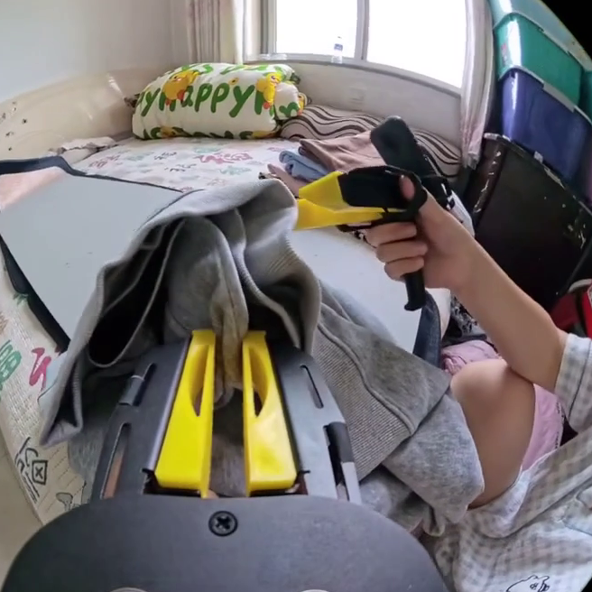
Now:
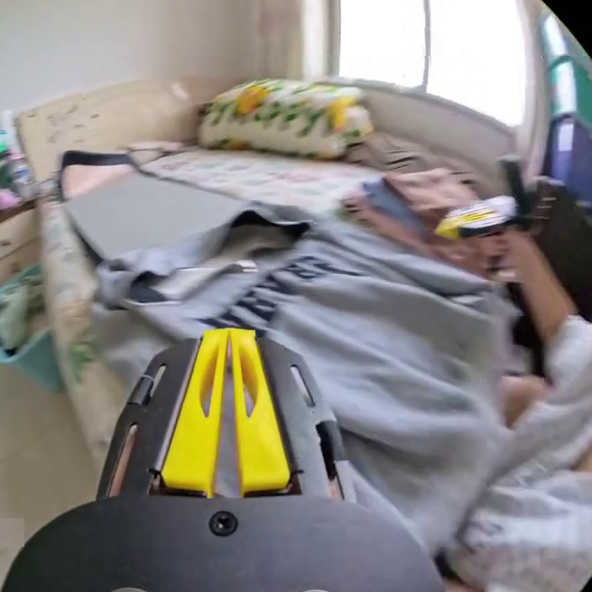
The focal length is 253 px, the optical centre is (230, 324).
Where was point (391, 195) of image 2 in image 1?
[312, 162]
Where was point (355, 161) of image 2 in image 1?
[291, 136]
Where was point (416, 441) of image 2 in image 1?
hidden
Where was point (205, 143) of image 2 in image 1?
[137, 135]
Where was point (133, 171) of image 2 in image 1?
[63, 173]
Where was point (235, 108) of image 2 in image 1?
[163, 95]
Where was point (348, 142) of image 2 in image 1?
[280, 117]
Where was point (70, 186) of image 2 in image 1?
[0, 197]
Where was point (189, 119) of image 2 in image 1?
[121, 112]
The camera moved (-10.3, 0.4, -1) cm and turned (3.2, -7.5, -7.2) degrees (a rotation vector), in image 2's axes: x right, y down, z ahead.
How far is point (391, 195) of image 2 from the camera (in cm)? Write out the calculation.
Match in image 1: (312, 162)
Lens distortion: too large to triangulate
Depth by eye ~ 52.3 cm
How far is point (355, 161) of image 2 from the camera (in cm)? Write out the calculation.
Match in image 1: (291, 136)
Lens distortion: too large to triangulate
Depth by eye ~ 119.7 cm
